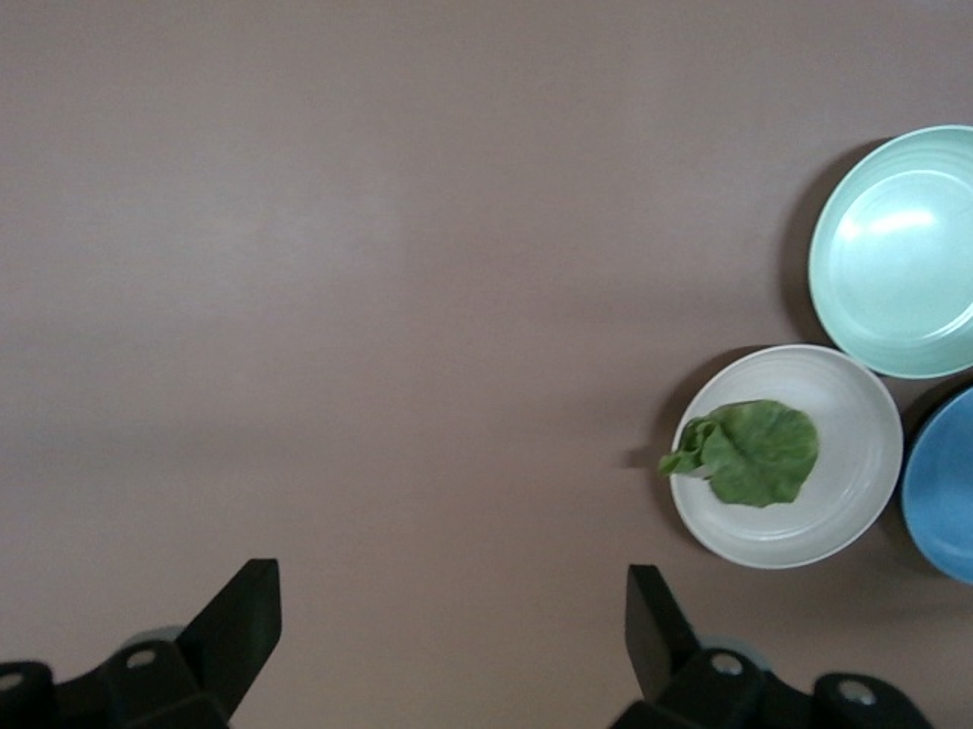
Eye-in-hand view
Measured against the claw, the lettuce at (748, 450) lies right.
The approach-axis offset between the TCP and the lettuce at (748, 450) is 13.1 inches.
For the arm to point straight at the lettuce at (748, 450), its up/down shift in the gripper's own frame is 1.3 inches down.
